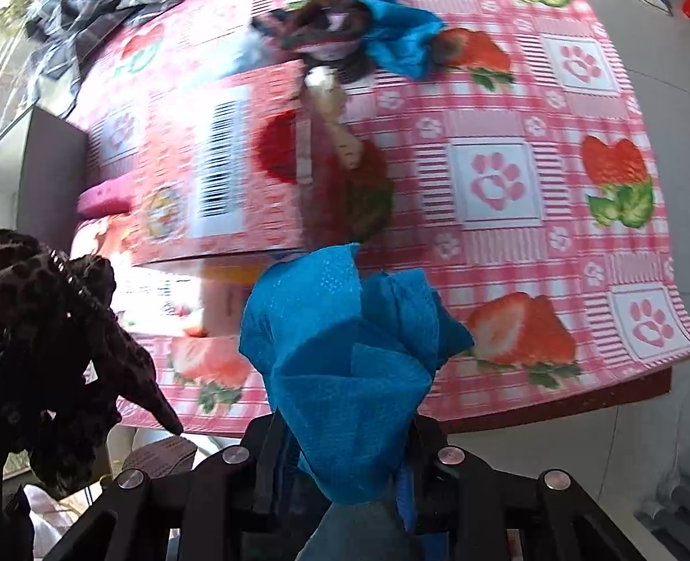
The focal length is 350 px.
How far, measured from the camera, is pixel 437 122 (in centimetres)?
25.9

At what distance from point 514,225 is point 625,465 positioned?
0.966 metres

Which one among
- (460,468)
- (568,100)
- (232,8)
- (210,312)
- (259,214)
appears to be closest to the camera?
(460,468)

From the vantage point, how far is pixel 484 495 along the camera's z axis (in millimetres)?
61

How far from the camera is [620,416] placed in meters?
0.674

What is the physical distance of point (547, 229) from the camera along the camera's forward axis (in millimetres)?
238

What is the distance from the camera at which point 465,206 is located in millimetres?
251

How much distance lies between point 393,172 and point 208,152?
17.0 centimetres

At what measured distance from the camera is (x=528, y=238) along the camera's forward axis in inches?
9.47

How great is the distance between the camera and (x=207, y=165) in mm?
121

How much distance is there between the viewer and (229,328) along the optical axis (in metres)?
0.227

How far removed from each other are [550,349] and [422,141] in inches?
7.25

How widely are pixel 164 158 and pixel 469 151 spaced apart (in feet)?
0.722

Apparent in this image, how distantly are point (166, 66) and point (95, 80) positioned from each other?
0.145 metres

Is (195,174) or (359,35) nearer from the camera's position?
(195,174)

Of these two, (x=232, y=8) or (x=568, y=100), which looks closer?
(x=568, y=100)

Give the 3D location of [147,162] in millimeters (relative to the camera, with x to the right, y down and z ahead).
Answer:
(-85, -52, 128)

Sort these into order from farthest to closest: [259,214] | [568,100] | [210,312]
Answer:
[568,100] > [210,312] > [259,214]

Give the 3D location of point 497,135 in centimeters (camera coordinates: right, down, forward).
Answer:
(12.3, -11.8, 25.0)

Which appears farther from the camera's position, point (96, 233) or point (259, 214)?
point (96, 233)

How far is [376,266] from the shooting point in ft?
0.851

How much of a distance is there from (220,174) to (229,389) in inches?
7.59

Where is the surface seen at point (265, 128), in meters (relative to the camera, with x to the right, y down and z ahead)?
(-0.029, -0.056, 0.119)
